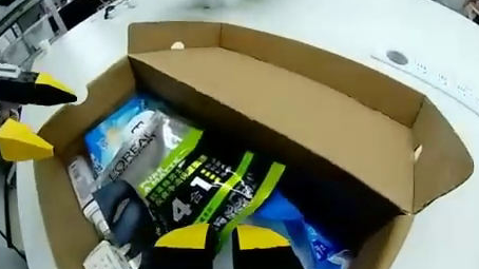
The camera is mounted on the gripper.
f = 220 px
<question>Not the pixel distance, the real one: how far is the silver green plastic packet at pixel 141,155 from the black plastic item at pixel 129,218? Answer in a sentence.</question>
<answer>The black plastic item at pixel 129,218 lies at a distance from the silver green plastic packet at pixel 141,155 of about 6.7 cm.</answer>
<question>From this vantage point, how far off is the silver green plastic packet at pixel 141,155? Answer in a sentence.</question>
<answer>From the lens, the silver green plastic packet at pixel 141,155 is about 19.8 cm away.</answer>
